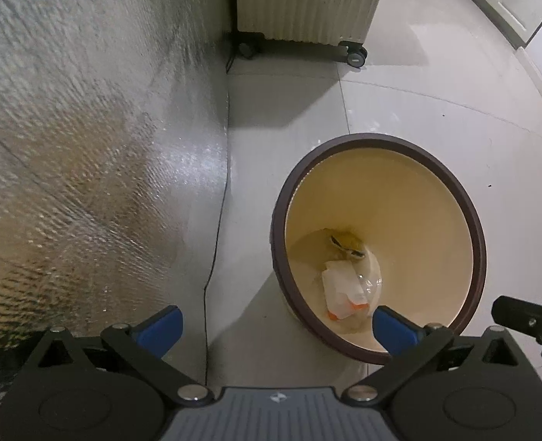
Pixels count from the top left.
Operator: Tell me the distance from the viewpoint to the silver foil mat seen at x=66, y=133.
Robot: 9.4 centimeters
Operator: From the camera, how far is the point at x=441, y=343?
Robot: 7.5 centimeters
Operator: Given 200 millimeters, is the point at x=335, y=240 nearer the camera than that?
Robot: No
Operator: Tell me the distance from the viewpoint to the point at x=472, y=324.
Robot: 47.5 centimeters
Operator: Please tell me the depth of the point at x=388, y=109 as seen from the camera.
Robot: 65.6 centimeters
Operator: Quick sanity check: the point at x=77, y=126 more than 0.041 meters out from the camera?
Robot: Yes
